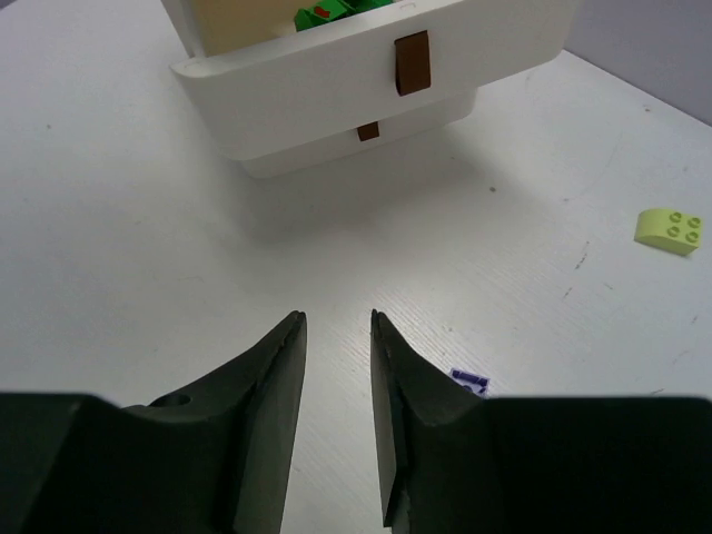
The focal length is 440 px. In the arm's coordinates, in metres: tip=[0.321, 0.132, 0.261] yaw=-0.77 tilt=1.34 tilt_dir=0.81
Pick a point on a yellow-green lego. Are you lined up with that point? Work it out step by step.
Yellow-green lego: pixel (671, 230)
Where the gripper would land, going straight down: (365, 418)
Error right in the picture ≈ 0.283 m
Error up in the picture ≈ 0.159 m
Picture right, in the arm's axes = (cos(yaw), sin(yaw)) = (cos(-0.77), sin(-0.77)) = (0.718, -0.696)
Picture up, in the arm's axes = (-sin(yaw), cos(yaw)) = (0.696, 0.718)
Move = error right × picture right + error up × picture up = 0.283 × (0.718, -0.696) + 0.159 × (0.696, 0.718) = (0.314, -0.083) m
Goal = tip + move = (0.321, 0.132) + (0.314, -0.083) = (0.635, 0.049) m
Length of the move = √(0.314² + (-0.083)²) = 0.325 m
Lined up (within 0.02 m)? 0.325 ≥ 0.02, so no
